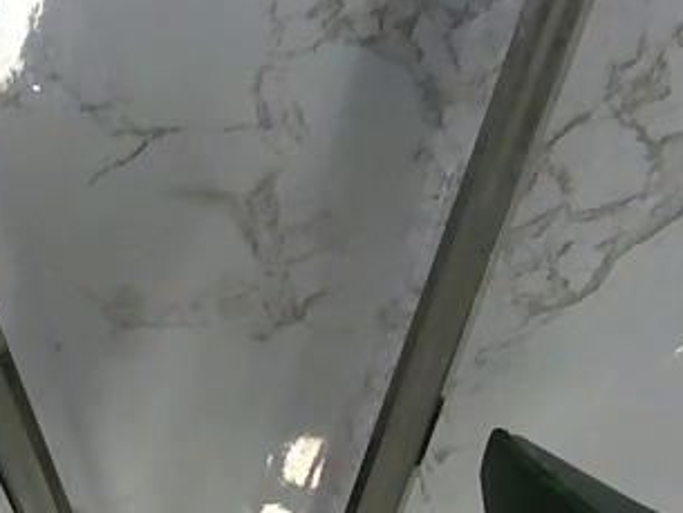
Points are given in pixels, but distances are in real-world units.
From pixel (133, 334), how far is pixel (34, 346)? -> 1.7 cm.
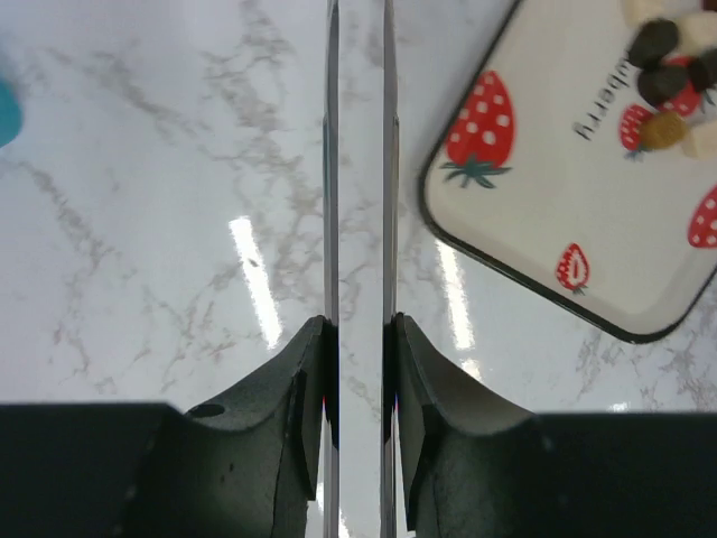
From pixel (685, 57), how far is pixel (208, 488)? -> 43.6 cm.
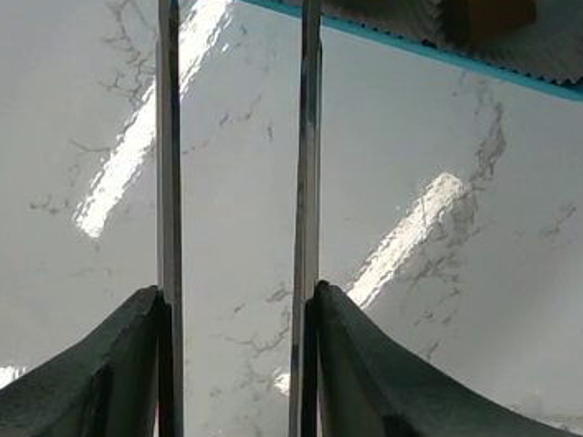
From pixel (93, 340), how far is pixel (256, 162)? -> 19.8 cm.
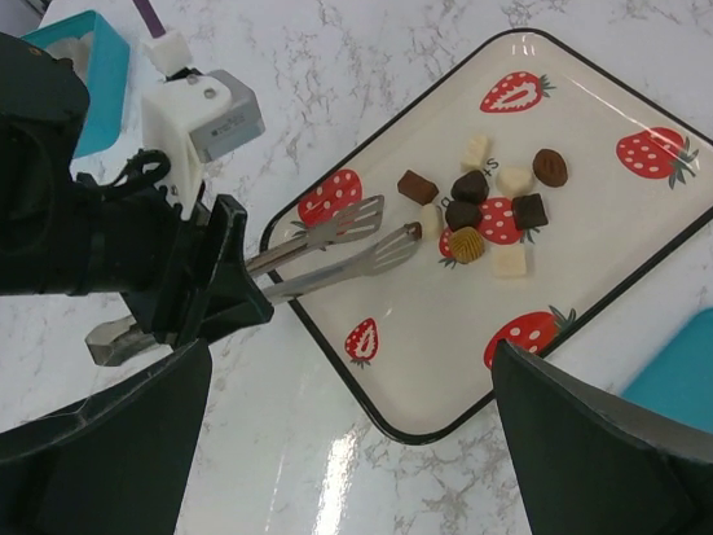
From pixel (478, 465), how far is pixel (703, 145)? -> 31.5 cm.
